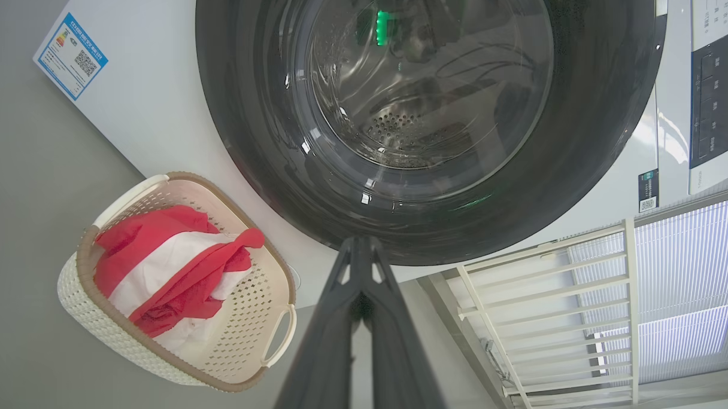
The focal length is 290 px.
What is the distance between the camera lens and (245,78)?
1.170 feet

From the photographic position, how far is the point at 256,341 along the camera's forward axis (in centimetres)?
46.7

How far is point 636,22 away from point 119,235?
1.953 ft

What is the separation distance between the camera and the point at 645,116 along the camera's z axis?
34.1 centimetres

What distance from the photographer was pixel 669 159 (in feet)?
1.212

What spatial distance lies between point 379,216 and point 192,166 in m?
0.320

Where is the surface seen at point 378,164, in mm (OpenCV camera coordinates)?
(22, -61, 450)

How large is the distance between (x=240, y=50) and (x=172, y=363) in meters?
0.369

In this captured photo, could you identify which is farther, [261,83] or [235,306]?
[235,306]

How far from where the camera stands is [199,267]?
36.4 centimetres

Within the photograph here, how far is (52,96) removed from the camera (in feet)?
1.351

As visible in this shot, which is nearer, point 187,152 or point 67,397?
point 67,397

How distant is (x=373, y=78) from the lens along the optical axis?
0.396 metres

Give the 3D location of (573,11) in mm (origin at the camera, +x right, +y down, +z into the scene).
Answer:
(208, -193, 278)

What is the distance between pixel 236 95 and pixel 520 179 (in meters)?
0.382

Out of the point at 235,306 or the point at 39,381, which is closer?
the point at 39,381

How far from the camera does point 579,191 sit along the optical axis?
36.0cm

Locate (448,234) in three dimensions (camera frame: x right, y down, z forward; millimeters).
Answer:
(121, 43, 429)

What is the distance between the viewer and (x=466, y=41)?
1.131 ft

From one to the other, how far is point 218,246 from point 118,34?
0.320m

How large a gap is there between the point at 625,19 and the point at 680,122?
18.1 centimetres
